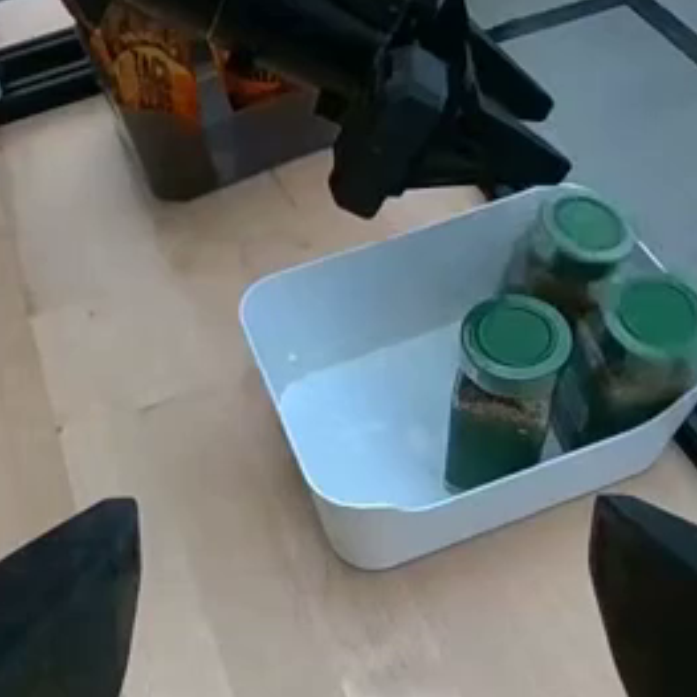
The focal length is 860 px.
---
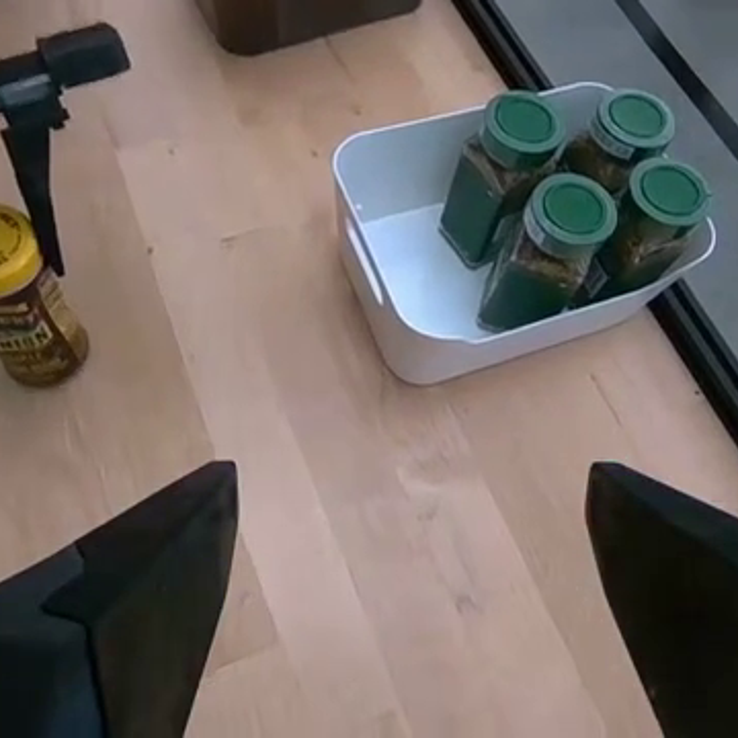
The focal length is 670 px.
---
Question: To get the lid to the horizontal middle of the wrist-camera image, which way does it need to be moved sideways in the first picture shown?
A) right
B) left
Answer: B) left

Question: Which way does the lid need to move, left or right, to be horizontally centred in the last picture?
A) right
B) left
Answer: B) left

